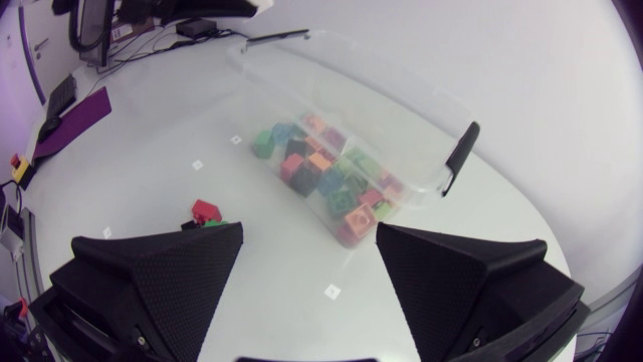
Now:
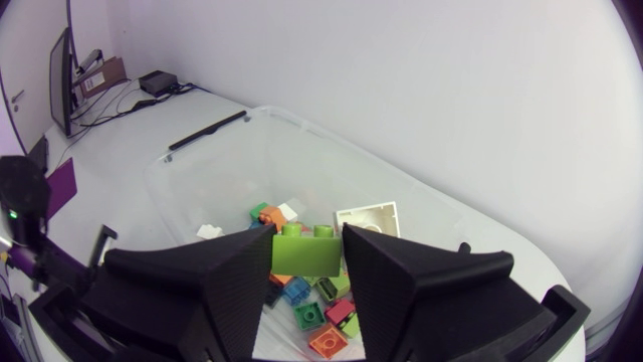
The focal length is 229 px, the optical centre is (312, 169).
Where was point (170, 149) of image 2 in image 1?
[248, 41]
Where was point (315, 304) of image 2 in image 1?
[348, 192]
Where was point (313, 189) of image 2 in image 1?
[354, 98]
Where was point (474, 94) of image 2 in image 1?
[486, 56]
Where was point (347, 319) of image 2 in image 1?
[376, 206]
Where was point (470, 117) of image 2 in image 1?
[482, 75]
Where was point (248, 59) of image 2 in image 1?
[292, 10]
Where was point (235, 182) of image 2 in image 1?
[289, 86]
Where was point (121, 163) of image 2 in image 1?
[161, 86]
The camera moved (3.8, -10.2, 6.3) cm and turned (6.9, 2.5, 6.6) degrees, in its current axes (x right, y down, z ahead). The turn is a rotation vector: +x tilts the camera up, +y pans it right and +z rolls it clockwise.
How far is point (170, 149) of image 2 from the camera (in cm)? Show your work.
Match in image 1: (248, 41)
Lens distortion: too large to triangulate
Depth by eye ≈ 21.0 cm
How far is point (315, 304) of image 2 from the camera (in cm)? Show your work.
Match in image 1: (348, 192)
Lens distortion: too large to triangulate
Depth by eye ≈ 24.8 cm
